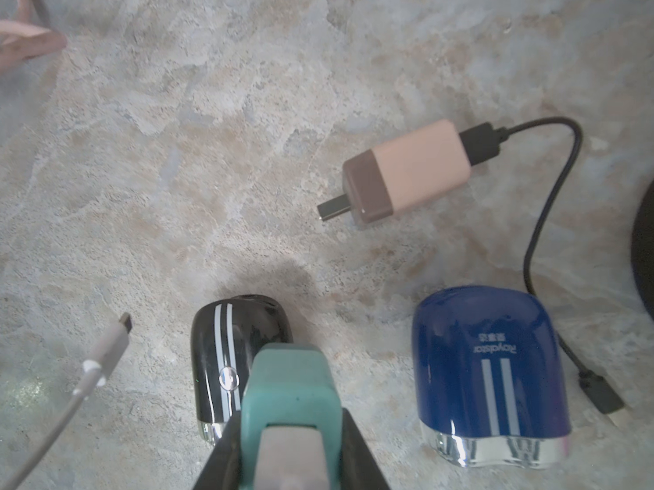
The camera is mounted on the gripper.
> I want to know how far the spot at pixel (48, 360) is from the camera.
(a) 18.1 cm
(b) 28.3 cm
(a) 18.1 cm
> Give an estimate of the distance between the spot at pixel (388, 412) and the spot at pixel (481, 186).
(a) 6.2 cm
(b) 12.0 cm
(b) 12.0 cm
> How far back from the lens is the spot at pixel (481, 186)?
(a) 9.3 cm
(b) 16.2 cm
(b) 16.2 cm
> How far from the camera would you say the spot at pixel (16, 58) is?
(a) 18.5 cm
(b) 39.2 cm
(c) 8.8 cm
(a) 18.5 cm
